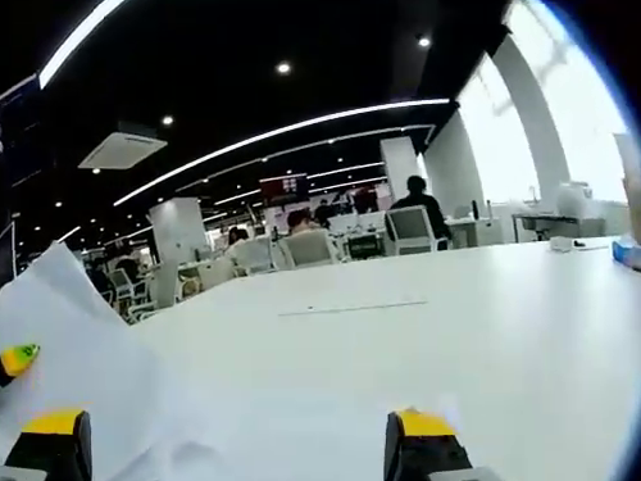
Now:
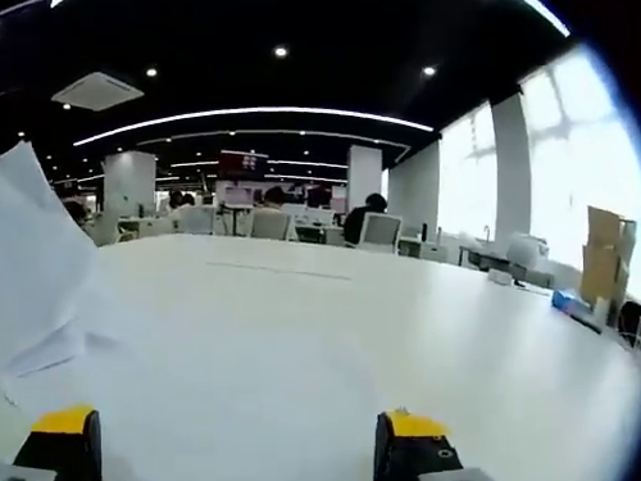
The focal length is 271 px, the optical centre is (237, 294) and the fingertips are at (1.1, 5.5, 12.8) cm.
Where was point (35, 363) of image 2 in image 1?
out of view
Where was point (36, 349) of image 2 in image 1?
[125, 473]
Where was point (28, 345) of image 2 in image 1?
[117, 470]
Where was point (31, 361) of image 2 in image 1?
out of view
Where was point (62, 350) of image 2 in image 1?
[150, 473]
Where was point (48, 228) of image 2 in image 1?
[104, 336]
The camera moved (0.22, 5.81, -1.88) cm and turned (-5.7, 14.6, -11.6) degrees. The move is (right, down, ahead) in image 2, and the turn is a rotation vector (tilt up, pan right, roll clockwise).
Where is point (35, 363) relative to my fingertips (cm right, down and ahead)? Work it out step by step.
Match in image 1: out of view, so can't triangulate
Depth by eye ≈ 16.0 cm
Right of the camera ≈ -15.5 cm
Down from the camera ≈ 5.3 cm
From the fingertips = (right, down, depth) - fingertips = (-15.5, 5.3, 16.0) - (1.1, 5.5, 12.8) = (-16.6, -0.2, 3.2) cm
Would closing now pinch that exact spot? no
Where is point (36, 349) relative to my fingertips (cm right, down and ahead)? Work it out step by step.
Match in image 1: (125, 473)
Lens distortion: too large to triangulate
Depth by eye ≈ 16.1 cm
Right of the camera ≈ -15.3 cm
Down from the camera ≈ 4.2 cm
From the fingertips = (right, down, depth) - fingertips = (-15.3, 4.2, 16.1) - (1.1, 5.5, 12.8) = (-16.4, -1.3, 3.3) cm
Would closing now pinch that exact spot? no
